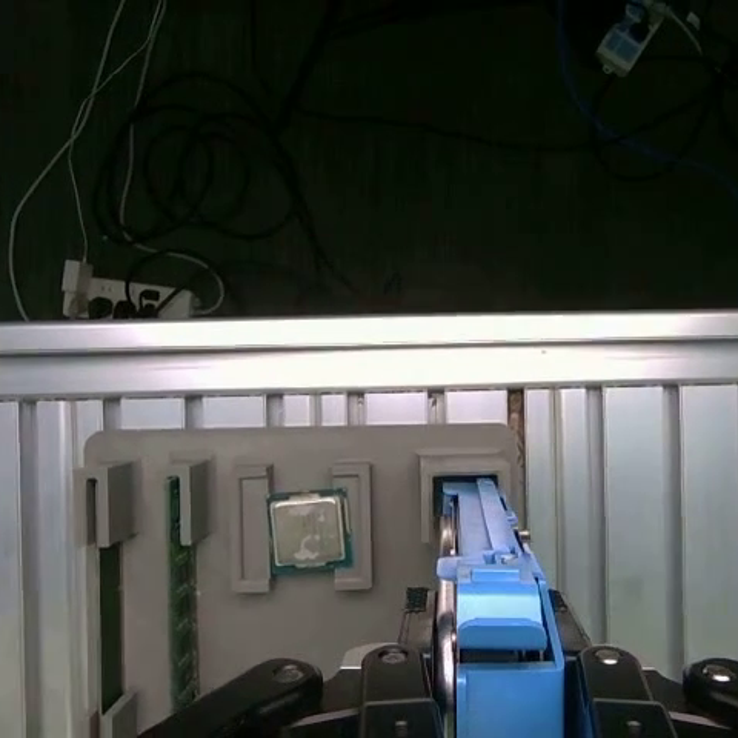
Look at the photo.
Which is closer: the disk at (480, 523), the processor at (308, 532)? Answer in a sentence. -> Of the disk at (480, 523) and the processor at (308, 532), the camera is closer to the disk.
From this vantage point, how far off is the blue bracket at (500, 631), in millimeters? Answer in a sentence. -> The distance between the lens and the blue bracket at (500, 631) is 124 millimeters.
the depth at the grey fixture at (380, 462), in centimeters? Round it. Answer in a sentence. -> In this image, the depth of the grey fixture at (380, 462) is roughly 29 centimeters.
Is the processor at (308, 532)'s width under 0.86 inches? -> nope
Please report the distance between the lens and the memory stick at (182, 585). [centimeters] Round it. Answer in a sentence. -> The camera sees the memory stick at (182, 585) at a depth of 27 centimeters.
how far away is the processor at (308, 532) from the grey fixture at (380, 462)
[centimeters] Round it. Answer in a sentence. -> The Euclidean distance from the grey fixture at (380, 462) to the processor at (308, 532) measures 5 centimeters.
